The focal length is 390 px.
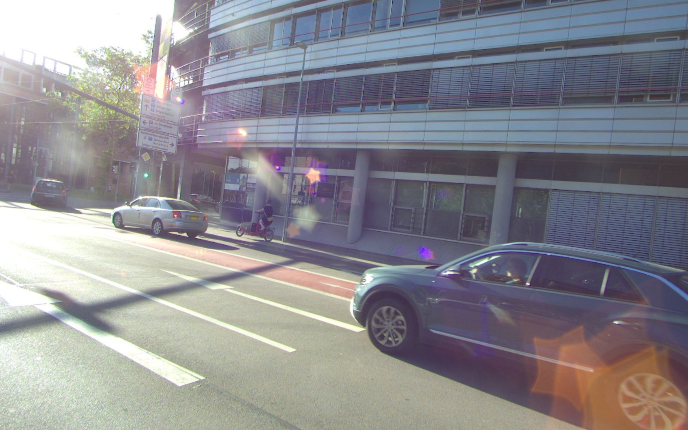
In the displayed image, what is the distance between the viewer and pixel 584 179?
43.1 ft

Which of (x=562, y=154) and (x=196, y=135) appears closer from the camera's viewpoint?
(x=562, y=154)

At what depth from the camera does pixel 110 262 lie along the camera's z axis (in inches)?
333

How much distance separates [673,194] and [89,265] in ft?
52.0

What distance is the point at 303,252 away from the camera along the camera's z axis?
15125mm

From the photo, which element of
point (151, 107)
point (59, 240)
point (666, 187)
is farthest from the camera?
point (151, 107)

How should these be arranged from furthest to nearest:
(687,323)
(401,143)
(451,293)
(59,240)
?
(401,143)
(59,240)
(451,293)
(687,323)

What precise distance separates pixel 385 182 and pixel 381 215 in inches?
56.6

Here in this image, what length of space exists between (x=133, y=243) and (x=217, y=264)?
3674 millimetres

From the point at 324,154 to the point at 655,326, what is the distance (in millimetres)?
16379

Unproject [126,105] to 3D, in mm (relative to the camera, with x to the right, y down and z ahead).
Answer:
(-23865, -11580, 43311)

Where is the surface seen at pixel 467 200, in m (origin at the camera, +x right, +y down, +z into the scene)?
(4.92, -0.57, 15.33)

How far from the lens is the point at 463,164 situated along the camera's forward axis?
1532cm

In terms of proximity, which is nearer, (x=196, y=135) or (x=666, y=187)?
(x=666, y=187)

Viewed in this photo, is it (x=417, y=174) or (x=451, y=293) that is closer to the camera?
(x=451, y=293)

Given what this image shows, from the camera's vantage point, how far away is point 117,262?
27.9 feet

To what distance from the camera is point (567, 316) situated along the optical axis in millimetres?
3734

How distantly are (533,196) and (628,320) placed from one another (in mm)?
11539

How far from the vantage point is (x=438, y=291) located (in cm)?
444

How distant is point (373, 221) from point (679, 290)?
46.1 feet

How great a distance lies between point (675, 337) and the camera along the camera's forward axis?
10.6ft

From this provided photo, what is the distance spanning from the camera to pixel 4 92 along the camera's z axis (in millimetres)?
58706

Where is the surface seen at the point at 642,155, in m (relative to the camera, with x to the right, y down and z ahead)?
(8.94, -1.71, 11.45)
